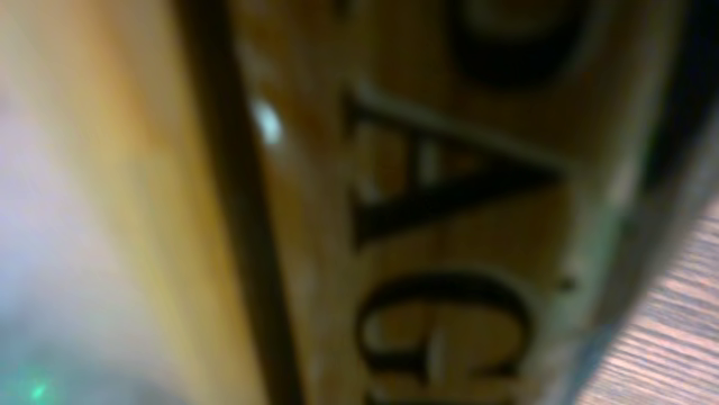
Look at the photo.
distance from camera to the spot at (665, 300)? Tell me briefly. Relative to the camera, the spot at (665, 300) sits at a depth of 9 cm.
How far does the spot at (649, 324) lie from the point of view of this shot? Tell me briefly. Along the camera's viewing axis, the spot at (649, 324) is 10 cm out.
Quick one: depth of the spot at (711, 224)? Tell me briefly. Measured from the camera, the spot at (711, 224) is 7 cm away.
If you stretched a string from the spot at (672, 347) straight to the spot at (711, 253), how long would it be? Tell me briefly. The real-world distance between the spot at (672, 347) and the spot at (711, 253) is approximately 4 cm.
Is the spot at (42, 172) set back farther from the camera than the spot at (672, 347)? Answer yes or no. Yes
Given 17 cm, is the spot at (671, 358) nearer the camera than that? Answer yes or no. Yes
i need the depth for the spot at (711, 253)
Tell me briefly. The z-distance from the camera to the spot at (711, 253) is 8 cm.
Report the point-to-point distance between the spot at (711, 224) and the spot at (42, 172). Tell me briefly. The spot at (42, 172) lies at a distance from the spot at (711, 224) of about 21 cm.
